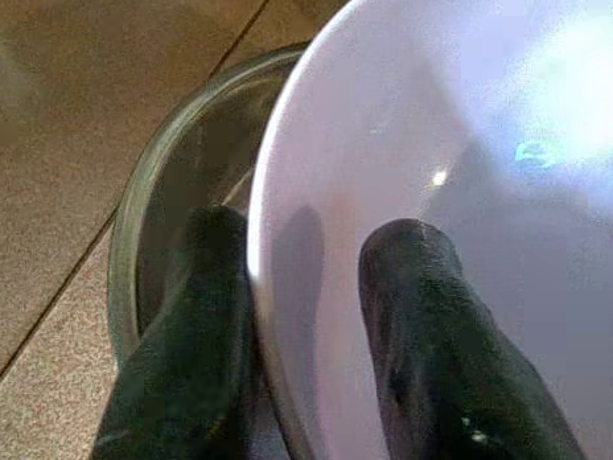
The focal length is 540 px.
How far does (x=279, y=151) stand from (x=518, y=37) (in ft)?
0.230

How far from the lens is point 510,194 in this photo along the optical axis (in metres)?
0.142

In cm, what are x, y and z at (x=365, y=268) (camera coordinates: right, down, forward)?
(0.9, 0.6, 8.7)

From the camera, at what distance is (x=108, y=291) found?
0.134 meters

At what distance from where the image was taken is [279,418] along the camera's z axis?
75 mm

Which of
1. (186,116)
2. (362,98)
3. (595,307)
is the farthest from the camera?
(186,116)

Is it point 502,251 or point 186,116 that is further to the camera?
point 186,116

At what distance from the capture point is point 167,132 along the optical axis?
160 mm

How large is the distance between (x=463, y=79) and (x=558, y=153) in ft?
0.110

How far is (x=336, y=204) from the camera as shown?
11.5cm

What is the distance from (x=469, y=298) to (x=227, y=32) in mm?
167

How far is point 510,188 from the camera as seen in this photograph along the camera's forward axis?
14.2 cm

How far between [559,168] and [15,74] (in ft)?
0.559

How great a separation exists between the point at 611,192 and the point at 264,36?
136 mm

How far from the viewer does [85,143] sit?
164 mm

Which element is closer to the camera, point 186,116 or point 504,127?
point 504,127

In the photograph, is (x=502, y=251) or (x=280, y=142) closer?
(x=280, y=142)

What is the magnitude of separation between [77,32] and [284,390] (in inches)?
6.63

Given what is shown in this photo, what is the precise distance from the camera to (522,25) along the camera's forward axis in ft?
0.412

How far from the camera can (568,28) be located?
0.415 feet

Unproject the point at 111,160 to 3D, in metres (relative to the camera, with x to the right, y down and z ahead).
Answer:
(-0.061, -0.022, 0.163)

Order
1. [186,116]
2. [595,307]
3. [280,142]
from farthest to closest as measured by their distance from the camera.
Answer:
[186,116] > [595,307] > [280,142]

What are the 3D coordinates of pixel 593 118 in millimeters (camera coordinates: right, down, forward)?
(72, -28, 137)
